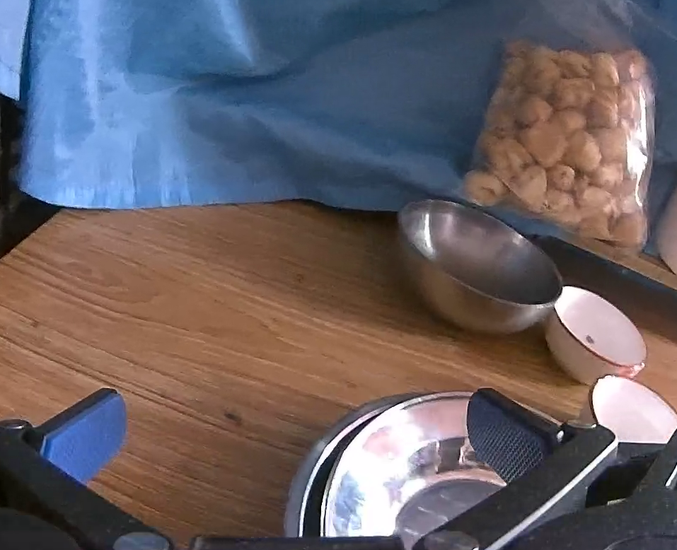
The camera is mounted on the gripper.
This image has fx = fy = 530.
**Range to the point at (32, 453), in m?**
The point at (32, 453) lies at roughly 0.079 metres from the camera.

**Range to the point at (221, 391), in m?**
The point at (221, 391) lies at roughly 0.253 metres from the camera.

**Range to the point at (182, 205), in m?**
The point at (182, 205) lies at roughly 0.380 metres from the camera.

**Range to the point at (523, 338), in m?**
The point at (523, 338) lies at roughly 0.375 metres from the camera.

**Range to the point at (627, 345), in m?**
The point at (627, 345) lies at roughly 0.363 metres from the camera.

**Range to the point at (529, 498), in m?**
The point at (529, 498) lies at roughly 0.071 metres from the camera.

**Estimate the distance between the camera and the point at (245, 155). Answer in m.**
Along the camera's viewing axis, the point at (245, 155) is 0.403 metres out.

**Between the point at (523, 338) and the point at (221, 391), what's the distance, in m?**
Straight-line distance, the point at (523, 338) to the point at (221, 391): 0.231 metres.

